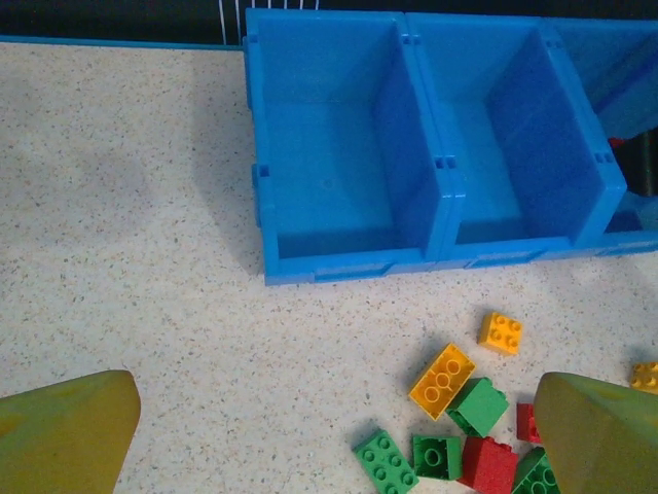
**Tell me how far into the scene the point at column 14, row 270 sits, measured from the camera.
(A) 56 cm (B) 36 cm**
(B)

**how far apart the point at column 558, row 278 and the point at column 642, row 283
(A) 4 cm (B) 10 cm (C) 6 cm (D) 2 cm**
(B)

**Along the viewing direction, how far away is the point at column 642, row 283?
(A) 44 cm (B) 16 cm (C) 26 cm**
(A)

**Estimate the real-world distance between the point at column 27, row 168 and the point at column 14, row 270.
(A) 11 cm (B) 5 cm (C) 2 cm (D) 1 cm**
(A)

**camera to the point at column 558, row 278 distance pls
(A) 43 cm (B) 20 cm (C) 9 cm**
(A)

**How far back from the lens is the point at column 199, row 451?
(A) 15 cm (B) 71 cm (C) 33 cm**
(C)

**In terms of depth, which comes first from the camera: the point at column 413, row 71 or the point at column 588, row 428?
(A) the point at column 588, row 428 (B) the point at column 413, row 71**
(A)

